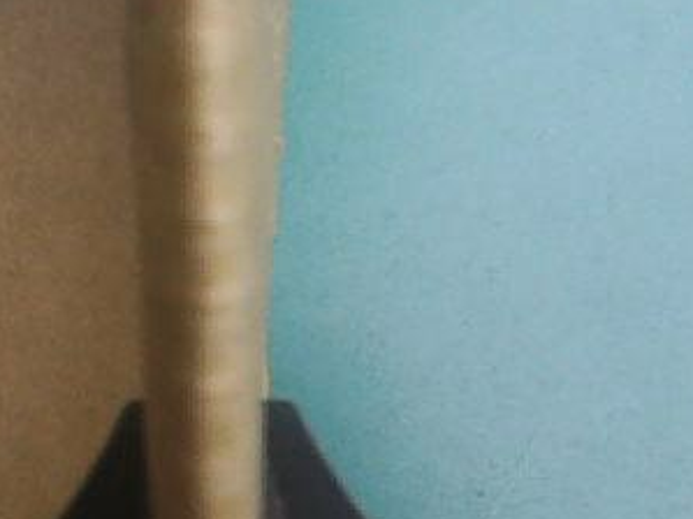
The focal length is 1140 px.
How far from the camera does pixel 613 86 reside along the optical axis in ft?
1.370

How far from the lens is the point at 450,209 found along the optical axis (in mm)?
406

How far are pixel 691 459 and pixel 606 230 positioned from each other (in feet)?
0.254

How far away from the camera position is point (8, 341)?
0.170 m

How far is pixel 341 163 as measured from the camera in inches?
16.27

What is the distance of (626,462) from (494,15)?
0.536 ft

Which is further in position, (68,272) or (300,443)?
(68,272)

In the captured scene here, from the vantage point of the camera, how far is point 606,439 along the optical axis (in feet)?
1.255

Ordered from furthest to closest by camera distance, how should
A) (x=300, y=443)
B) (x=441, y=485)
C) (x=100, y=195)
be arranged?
(x=441, y=485) → (x=100, y=195) → (x=300, y=443)

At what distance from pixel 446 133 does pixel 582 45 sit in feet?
0.193

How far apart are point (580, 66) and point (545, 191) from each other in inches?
1.96

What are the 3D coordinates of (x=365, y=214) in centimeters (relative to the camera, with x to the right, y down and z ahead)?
(0.6, -1.6, 40.7)

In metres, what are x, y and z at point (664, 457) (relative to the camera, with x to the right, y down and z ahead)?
(0.097, 0.061, 0.380)

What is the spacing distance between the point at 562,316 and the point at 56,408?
0.250 metres

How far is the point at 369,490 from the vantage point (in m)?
0.380

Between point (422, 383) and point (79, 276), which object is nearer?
point (79, 276)

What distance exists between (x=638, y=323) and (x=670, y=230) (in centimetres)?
3.4

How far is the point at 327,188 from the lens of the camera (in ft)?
1.347

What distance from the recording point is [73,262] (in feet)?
0.548

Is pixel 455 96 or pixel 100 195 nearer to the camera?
pixel 100 195

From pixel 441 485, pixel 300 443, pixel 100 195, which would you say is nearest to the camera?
pixel 300 443

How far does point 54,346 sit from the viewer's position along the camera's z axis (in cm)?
17.0

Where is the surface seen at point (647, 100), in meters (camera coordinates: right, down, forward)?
(0.104, -0.056, 0.415)
